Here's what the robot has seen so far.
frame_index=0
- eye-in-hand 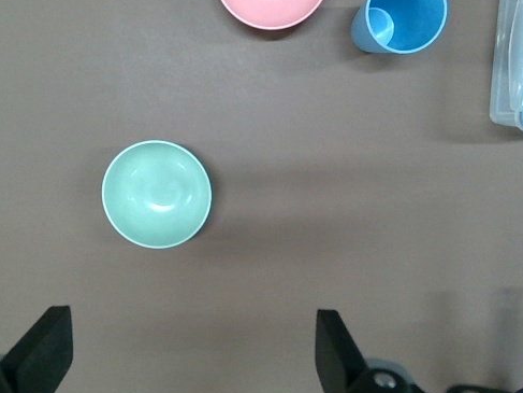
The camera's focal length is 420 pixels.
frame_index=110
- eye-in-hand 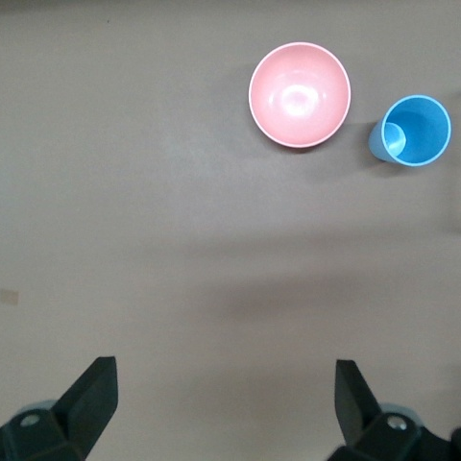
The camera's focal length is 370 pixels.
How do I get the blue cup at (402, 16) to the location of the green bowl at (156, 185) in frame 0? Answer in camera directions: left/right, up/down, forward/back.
Left: 12.1 inches, down: 8.1 inches and forward: 2.3 inches
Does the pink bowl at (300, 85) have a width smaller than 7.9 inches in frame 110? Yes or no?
Yes
